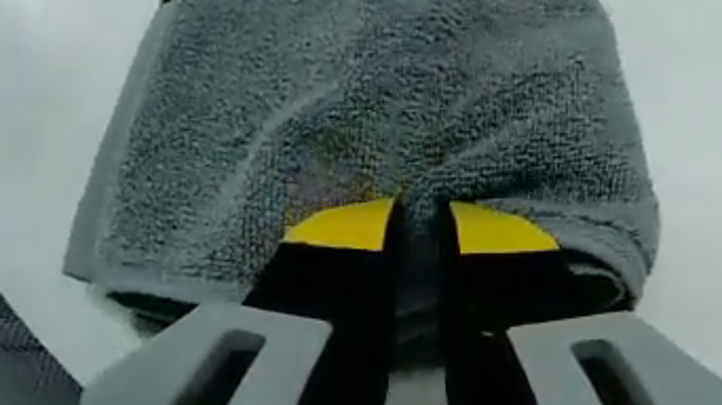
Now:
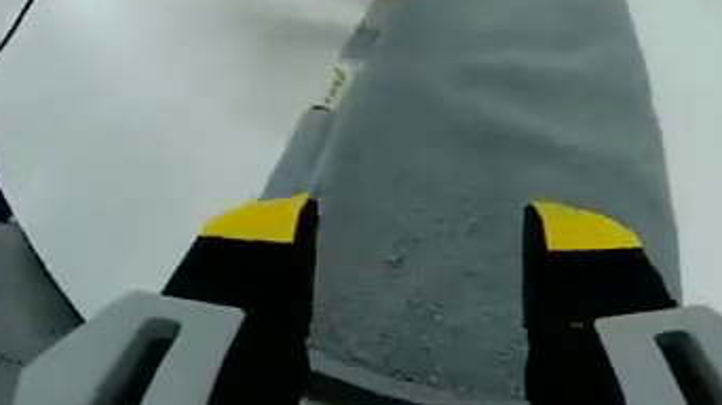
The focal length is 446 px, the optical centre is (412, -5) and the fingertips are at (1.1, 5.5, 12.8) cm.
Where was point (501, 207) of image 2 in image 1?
[352, 42]
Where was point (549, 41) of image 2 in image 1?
out of view
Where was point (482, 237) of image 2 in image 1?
[328, 84]
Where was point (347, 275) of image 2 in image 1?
[189, 169]
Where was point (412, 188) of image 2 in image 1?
[258, 47]
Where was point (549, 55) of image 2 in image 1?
out of view
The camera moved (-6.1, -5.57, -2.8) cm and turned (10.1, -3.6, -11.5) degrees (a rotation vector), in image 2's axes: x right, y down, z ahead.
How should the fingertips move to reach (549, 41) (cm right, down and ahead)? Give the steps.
Same point in image 1: out of view, so can't triangulate
Depth by eye ≈ 28.9 cm
Right of the camera ≈ 9.3 cm
Down from the camera ≈ 3.1 cm
From the fingertips = (right, down, depth) - fingertips = (9.3, 3.1, 28.9) - (1.1, 5.5, 12.8) = (8.2, -2.4, 16.1) cm
Between the fingers? no
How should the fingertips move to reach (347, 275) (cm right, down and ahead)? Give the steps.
Same point in image 1: (189, 169)
Lens distortion: too large to triangulate
Depth by eye ≈ 16.6 cm
Right of the camera ≈ -2.8 cm
Down from the camera ≈ 12.3 cm
From the fingertips = (right, down, depth) - fingertips = (-2.8, 12.3, 16.6) - (1.1, 5.5, 12.8) = (-3.9, 6.8, 3.8) cm
Between the fingers? no
